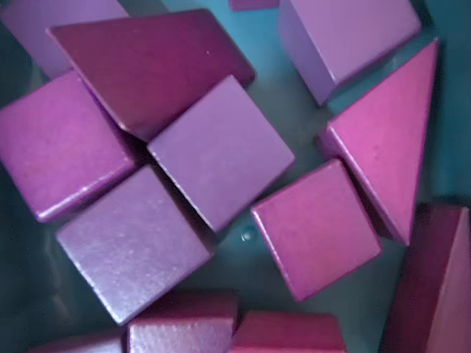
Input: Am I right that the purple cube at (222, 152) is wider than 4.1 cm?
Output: No
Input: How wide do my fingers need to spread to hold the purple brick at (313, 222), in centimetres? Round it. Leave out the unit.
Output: 3
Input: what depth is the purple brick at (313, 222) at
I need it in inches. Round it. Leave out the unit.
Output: 4
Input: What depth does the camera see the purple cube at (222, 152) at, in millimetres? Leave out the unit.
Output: 99
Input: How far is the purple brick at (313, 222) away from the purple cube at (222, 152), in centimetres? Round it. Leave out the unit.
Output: 3
